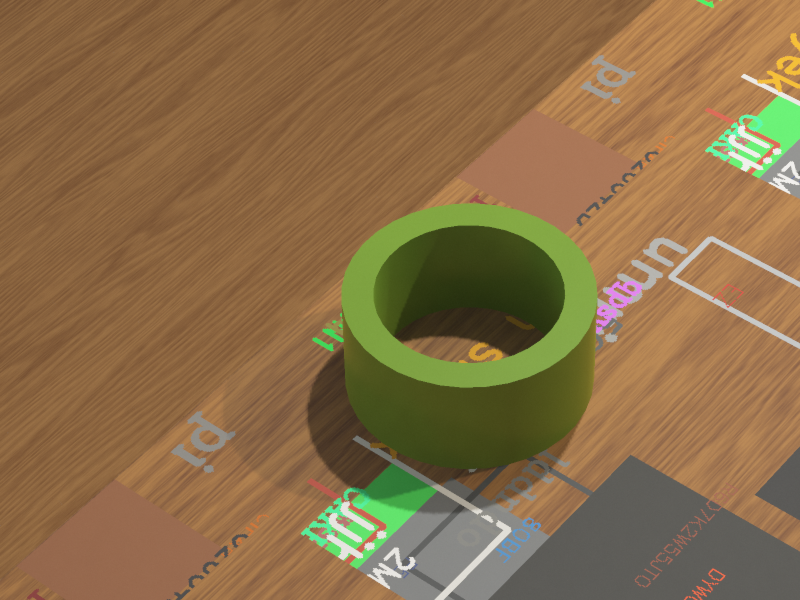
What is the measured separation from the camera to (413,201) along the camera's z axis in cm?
249.6

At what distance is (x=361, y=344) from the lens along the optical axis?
112.3 cm

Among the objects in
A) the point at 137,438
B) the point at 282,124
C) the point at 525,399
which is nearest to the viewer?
the point at 525,399

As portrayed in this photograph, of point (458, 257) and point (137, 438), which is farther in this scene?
point (137, 438)

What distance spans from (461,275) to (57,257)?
1308mm

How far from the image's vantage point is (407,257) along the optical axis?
46.01 inches

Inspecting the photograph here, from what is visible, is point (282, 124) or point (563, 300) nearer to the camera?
point (563, 300)

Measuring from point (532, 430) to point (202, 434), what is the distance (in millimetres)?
133

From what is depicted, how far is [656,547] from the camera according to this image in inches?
43.77

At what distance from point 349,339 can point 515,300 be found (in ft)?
0.29

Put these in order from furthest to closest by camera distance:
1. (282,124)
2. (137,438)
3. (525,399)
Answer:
(282,124)
(137,438)
(525,399)

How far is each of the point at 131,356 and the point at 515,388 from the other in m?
1.29

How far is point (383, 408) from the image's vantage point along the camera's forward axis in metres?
1.14

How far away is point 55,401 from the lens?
92.23 inches

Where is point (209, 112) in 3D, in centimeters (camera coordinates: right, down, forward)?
(-17.0, -16.8, 258.1)

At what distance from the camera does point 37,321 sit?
94.70 inches

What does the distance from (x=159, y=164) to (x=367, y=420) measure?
140.7cm

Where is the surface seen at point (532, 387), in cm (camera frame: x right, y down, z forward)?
(5.1, 3.4, 111.5)

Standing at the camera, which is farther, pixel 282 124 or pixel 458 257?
pixel 282 124

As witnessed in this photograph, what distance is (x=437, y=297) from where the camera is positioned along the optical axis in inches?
47.05

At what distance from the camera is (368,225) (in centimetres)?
247.7

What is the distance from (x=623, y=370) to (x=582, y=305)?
52 mm

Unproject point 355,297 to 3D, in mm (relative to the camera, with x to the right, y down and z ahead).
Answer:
(-18, -1, 1141)
